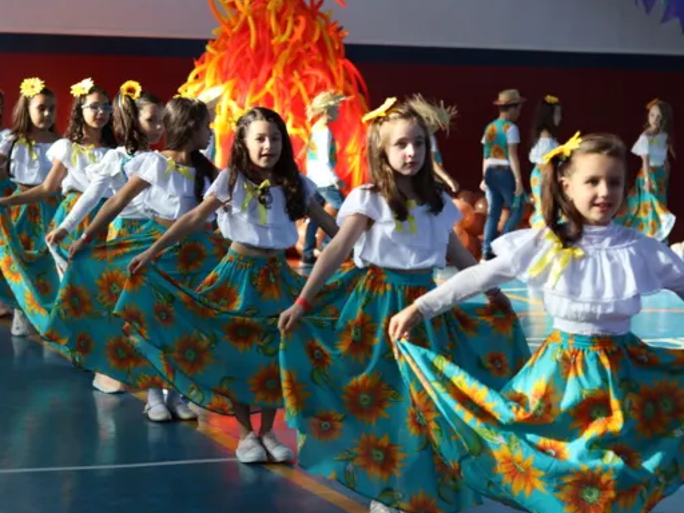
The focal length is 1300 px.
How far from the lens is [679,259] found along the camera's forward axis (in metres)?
3.04

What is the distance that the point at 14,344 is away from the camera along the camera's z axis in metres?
7.49

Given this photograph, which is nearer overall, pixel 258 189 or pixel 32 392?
pixel 258 189

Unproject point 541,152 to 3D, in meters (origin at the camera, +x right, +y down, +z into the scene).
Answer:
(1.84, -0.95, 11.97)

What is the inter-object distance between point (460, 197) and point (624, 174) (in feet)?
32.2

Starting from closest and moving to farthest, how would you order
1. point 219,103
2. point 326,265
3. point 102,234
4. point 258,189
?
point 326,265 < point 258,189 < point 102,234 < point 219,103

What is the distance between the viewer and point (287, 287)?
4.63 metres

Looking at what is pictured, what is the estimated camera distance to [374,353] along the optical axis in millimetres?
3804

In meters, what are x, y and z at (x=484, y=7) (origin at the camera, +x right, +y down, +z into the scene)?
(1.63, -2.85, 14.87)

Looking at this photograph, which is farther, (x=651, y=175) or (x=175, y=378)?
(x=651, y=175)

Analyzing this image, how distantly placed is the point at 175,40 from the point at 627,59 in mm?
5521

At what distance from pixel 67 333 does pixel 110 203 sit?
0.71m

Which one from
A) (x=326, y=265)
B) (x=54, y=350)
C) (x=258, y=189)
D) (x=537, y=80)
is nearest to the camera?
(x=326, y=265)

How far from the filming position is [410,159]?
12.7 ft

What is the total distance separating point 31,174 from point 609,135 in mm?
4959

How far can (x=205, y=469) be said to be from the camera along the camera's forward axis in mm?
4587

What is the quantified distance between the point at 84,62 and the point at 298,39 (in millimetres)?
2873

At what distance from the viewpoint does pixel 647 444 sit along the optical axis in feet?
9.49

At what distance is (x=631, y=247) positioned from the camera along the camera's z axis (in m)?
3.04

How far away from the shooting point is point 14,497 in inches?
164

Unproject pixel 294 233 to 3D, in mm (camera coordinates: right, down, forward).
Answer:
(-173, -85, 4745)

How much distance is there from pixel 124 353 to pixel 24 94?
2.53 m

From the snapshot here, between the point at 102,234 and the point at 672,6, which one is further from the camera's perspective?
the point at 672,6
